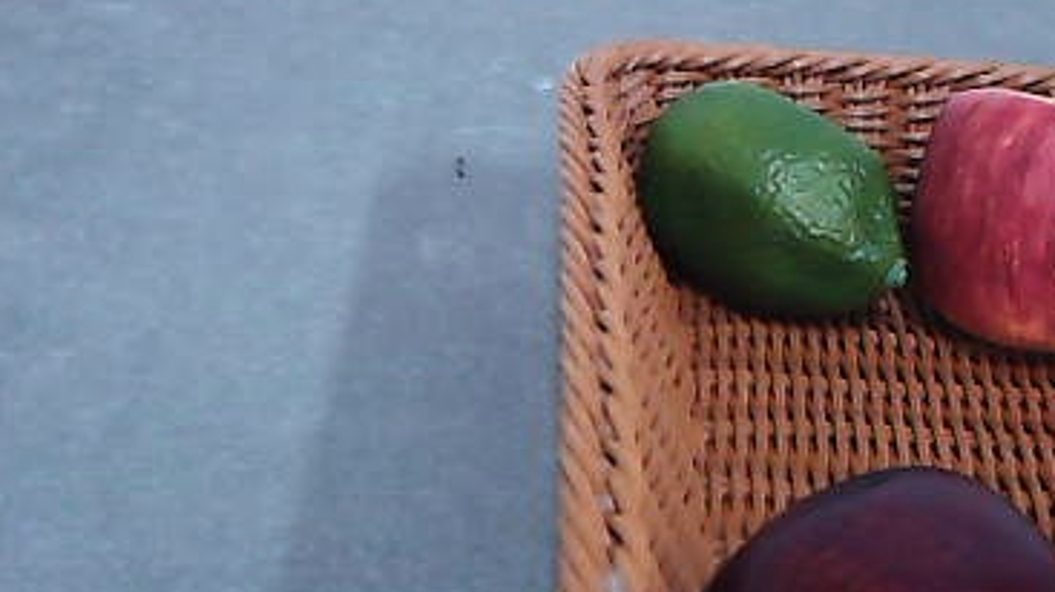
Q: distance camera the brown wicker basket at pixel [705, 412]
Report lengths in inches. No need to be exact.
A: 13in from the camera.
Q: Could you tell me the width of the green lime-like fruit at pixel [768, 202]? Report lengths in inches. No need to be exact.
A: Looks like 2in.
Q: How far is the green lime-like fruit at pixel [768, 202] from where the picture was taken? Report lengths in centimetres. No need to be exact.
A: Maybe 35cm.
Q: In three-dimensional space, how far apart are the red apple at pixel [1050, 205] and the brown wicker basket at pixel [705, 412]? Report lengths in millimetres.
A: I'd say 102mm.
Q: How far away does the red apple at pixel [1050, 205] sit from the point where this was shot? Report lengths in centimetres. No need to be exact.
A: 33cm, roughly.
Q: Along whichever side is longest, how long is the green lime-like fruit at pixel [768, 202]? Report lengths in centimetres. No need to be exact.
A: I'd say 8cm.
